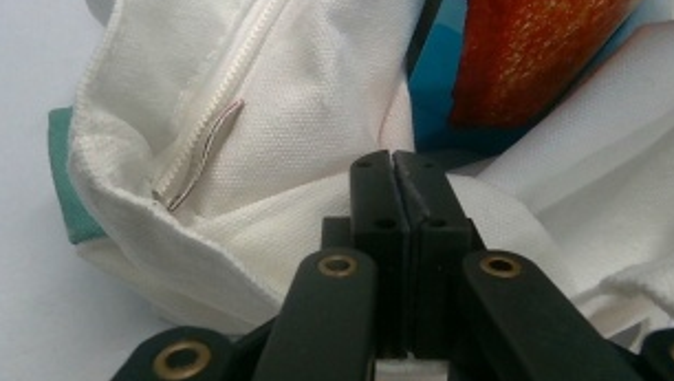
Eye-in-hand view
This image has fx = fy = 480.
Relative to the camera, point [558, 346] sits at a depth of 6.0 centimeters.
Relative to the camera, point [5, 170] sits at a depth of 16.8 centimeters.
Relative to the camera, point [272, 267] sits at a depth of 11.6 centimeters.
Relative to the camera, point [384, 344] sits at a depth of 8.7 centimeters.
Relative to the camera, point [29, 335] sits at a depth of 14.3 centimeters.
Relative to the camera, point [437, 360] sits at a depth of 8.6 centimeters.
